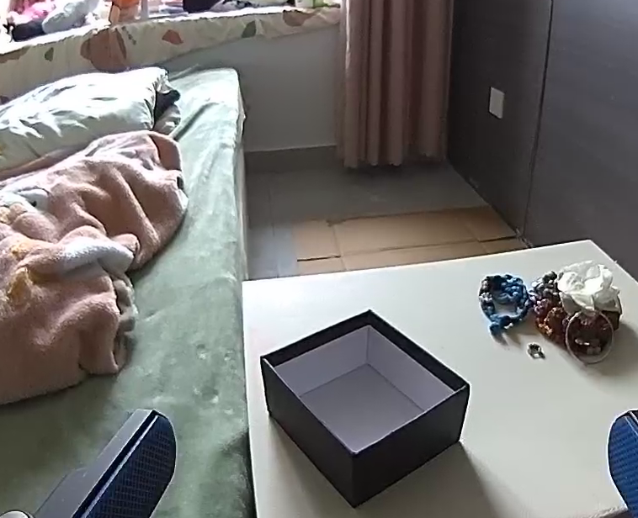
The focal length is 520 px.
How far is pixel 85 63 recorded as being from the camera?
5.640 feet

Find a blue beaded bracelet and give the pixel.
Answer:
(503, 298)

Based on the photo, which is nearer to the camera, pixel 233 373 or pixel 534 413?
pixel 534 413

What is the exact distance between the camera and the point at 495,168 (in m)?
1.64

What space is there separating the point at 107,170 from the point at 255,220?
1.05m

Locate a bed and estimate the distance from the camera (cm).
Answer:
(188, 351), 46.9 cm

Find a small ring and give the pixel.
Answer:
[534, 349]

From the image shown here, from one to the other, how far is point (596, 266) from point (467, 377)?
190mm

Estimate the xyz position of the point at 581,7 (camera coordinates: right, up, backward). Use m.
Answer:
(0.609, 0.611, -1.018)

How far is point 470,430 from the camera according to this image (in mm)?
369

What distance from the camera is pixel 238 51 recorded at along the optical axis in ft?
5.90

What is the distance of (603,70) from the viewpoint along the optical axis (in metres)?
0.99

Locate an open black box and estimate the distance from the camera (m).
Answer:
(366, 406), 0.398 m

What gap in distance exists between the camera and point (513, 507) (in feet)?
0.99

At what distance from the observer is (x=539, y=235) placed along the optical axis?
1.39 metres

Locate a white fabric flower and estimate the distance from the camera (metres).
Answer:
(587, 288), 0.456 metres

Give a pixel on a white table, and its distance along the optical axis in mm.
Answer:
(554, 436), 352 mm

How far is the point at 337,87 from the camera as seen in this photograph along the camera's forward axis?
6.311 feet

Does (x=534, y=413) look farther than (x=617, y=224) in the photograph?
No

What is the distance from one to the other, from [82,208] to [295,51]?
143.6 centimetres

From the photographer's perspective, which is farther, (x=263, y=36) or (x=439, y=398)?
(x=263, y=36)

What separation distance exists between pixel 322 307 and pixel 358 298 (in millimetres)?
39

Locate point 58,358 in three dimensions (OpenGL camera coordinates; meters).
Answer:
(-0.231, -0.085, -0.408)
